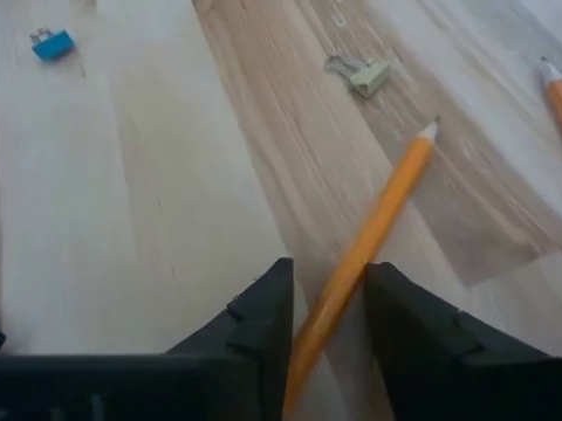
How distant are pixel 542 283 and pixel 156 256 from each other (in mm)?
74

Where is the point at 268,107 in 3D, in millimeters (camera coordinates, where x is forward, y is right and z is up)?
(89, -3, 24)

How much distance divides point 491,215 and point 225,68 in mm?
70

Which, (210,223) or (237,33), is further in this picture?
(237,33)

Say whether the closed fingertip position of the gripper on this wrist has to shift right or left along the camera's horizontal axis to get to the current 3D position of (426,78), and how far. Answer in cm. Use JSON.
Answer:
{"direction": "right", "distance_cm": 2.0}

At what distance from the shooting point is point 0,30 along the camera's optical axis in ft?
0.35

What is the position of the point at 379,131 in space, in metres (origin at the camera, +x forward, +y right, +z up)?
(0.085, 0.022, 0.018)

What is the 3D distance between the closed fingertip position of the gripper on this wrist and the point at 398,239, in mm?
38

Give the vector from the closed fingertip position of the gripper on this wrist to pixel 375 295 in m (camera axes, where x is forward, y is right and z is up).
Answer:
(-0.042, 0.002, 0.004)

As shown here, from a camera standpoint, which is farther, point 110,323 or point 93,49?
point 93,49

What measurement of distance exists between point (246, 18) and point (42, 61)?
5.4 cm

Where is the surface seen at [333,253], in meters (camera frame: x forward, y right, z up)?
(0.074, 0.010, -0.008)

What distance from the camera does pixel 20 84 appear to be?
0.10 metres

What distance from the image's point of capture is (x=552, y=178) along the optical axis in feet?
0.25

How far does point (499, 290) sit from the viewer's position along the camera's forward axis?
6.8cm

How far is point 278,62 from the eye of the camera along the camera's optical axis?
94 mm

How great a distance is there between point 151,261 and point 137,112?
37 mm

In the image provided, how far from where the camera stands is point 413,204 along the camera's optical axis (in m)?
0.08

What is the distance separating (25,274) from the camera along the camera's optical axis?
0.08 m

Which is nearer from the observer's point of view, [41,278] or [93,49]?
[41,278]

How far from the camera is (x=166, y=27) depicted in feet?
0.34

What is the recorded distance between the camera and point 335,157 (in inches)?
3.25

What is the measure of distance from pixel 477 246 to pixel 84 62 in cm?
10.3
